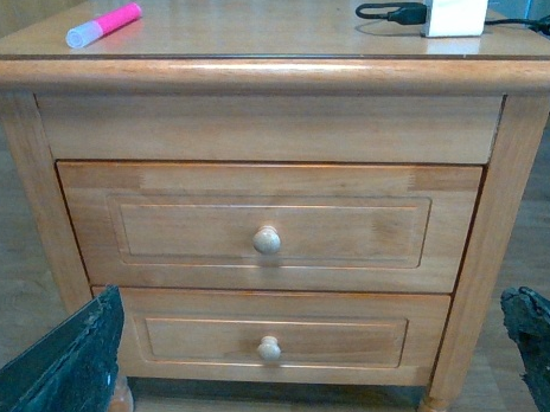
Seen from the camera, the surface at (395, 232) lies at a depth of 43.9 centimeters.
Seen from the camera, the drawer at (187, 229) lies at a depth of 44.7 centimeters.
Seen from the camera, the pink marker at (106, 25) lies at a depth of 41.1 centimeters.
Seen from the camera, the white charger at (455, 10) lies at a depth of 38.3 centimeters.
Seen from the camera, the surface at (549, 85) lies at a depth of 34.7 centimeters.
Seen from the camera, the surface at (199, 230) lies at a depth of 44.7 centimeters.
